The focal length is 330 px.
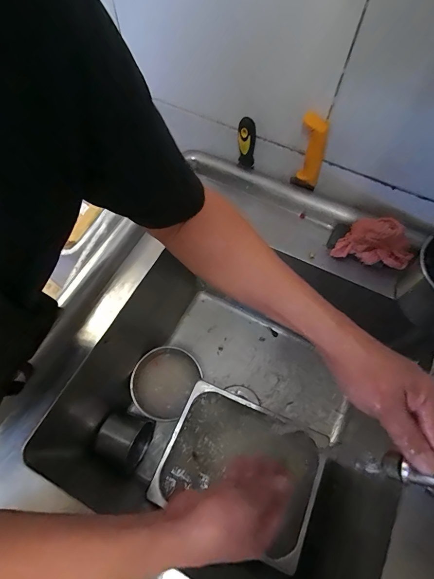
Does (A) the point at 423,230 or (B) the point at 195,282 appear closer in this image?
(A) the point at 423,230

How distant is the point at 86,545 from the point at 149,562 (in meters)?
0.052

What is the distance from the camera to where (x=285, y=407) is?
825mm

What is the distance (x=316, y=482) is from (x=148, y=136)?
703mm

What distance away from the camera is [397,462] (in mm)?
279

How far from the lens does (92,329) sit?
57.6cm

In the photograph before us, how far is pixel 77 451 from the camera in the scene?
0.688m

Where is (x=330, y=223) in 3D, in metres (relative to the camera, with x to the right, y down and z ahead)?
(0.222, -0.129, 0.639)

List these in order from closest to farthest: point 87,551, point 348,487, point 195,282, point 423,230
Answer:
point 87,551
point 423,230
point 348,487
point 195,282

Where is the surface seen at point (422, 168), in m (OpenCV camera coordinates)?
(0.336, -0.199, 0.536)

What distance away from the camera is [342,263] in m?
0.612

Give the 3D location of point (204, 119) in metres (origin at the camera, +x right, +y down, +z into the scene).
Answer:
(-0.026, -0.336, 0.649)

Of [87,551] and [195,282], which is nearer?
[87,551]

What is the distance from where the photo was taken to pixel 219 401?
2.451 ft

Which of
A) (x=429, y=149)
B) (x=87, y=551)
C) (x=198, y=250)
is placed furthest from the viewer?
(x=429, y=149)

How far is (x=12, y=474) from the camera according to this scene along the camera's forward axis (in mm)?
465

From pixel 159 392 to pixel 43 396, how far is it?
314 mm

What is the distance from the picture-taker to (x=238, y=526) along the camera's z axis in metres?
0.295

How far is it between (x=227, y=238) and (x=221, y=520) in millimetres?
274

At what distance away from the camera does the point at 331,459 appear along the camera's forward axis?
26.59 inches

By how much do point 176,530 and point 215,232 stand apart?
0.289 meters

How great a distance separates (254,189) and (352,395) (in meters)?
0.492

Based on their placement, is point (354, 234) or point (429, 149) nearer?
point (429, 149)
